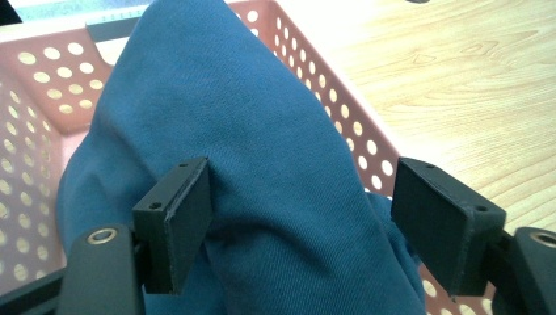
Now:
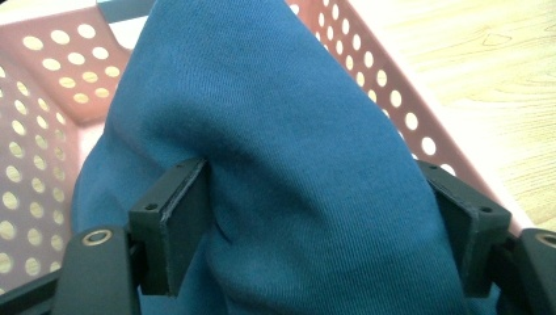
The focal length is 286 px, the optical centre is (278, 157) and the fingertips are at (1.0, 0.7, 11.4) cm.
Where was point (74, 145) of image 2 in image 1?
[57, 150]
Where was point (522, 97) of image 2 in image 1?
[446, 102]
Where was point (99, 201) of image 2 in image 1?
[84, 191]
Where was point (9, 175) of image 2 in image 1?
[4, 166]
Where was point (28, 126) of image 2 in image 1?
[19, 128]
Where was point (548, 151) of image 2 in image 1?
[467, 143]
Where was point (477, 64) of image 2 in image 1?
[410, 78]
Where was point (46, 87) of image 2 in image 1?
[35, 97]
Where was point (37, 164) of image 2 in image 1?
[26, 161]
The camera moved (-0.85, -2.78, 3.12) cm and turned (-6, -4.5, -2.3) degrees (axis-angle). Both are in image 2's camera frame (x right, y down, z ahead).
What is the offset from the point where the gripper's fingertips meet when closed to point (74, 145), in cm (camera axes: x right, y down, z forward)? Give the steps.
Same point in image 1: (57, 150)
Lens distortion: small
Corrected for the turn = (57, 150) rotated by (6, 4.5, 2.3) degrees = (90, 113)
Parallax in y = 113 - 145 = -32 px
Pixels from centre = 113 - 157 = -44 px
Depth = (focal length · move down - pixels from centre · move ahead) / parallax = (286 · (-2.78) - (-44) · 3.12) / (-32) = (-795.08 - (-137.28)) / (-32) = -657.8 / (-32) = 20.6 cm
Right of the camera ≈ -14.9 cm
Down from the camera ≈ -0.9 cm
Offset = (right, down, depth) - fingertips = (-14.9, -0.9, 20.6) - (1.0, 0.7, 11.4) = (-15.9, -1.6, 9.2) cm
Between the fingers? no
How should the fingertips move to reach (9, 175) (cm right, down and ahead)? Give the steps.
Same point in image 1: (4, 166)
Lens distortion: small
Corrected for the turn = (4, 166) rotated by (6, 4.5, 2.3) degrees = (44, 127)
Parallax in y = 127 - 175 = -48 px
Pixels from centre = 127 - 157 = -30 px
Depth = (focal length · move down - pixels from centre · move ahead) / parallax = (286 · (-2.78) - (-30) · 3.12) / (-48) = (-795.08 - (-93.6)) / (-48) = -701.48 / (-48) = 14.6 cm
Right of the camera ≈ -13.9 cm
Down from the camera ≈ 0.9 cm
Offset = (right, down, depth) - fingertips = (-13.9, 0.9, 14.6) - (1.0, 0.7, 11.4) = (-14.9, 0.2, 3.2) cm
Between the fingers? no
